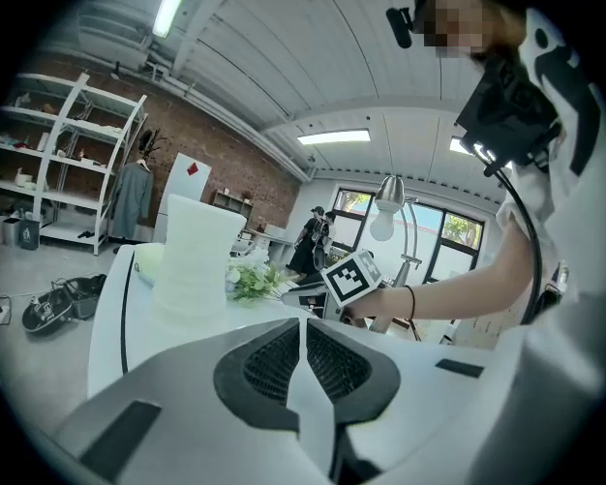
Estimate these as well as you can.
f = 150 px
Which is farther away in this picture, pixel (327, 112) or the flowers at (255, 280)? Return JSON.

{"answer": "pixel (327, 112)"}

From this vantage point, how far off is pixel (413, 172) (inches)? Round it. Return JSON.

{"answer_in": 89}

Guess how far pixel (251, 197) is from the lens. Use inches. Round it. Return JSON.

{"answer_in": 122}

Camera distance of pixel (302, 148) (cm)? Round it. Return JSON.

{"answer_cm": 300}

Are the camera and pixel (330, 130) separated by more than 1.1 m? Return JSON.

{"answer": true}

